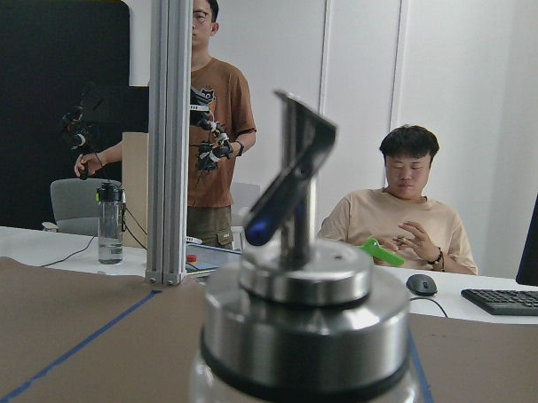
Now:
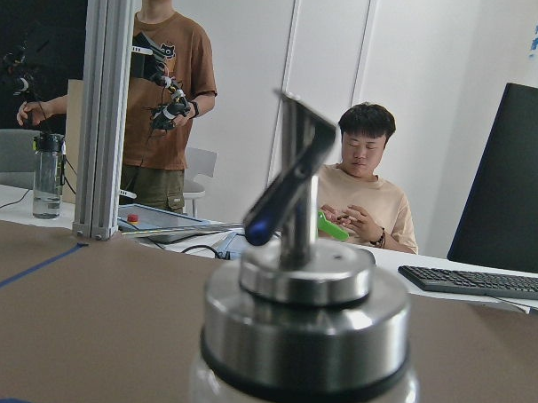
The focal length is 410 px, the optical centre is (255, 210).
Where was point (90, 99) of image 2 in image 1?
[156, 156]
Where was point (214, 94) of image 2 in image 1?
[254, 131]
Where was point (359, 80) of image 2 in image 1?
[396, 103]
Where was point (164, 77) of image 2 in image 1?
[210, 122]
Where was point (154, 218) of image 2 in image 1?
[210, 257]
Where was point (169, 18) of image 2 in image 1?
[207, 64]
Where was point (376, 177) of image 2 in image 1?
[425, 198]
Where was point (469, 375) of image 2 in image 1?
out of view
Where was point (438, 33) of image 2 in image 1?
[473, 48]
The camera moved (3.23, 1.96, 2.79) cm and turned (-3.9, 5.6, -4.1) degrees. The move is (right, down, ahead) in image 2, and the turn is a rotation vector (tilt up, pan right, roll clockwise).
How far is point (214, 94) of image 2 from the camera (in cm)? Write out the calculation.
Same point in image 1: (254, 131)
Lens distortion: small
With the camera's turn undone = (254, 131) rotated by (3.9, -5.6, 4.1) degrees = (220, 100)
Shift in x = 220 - 214 = 6 px, too small to triangulate
Depth by eye ~ 181.3 cm
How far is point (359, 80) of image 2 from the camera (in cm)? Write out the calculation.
Same point in image 1: (396, 103)
Lens distortion: small
With the camera's turn undone = (396, 103) rotated by (3.9, -5.6, 4.1) degrees = (363, 85)
Shift in y = 85 - 80 = 5 px, too small to triangulate
Depth by eye ~ 241.2 cm
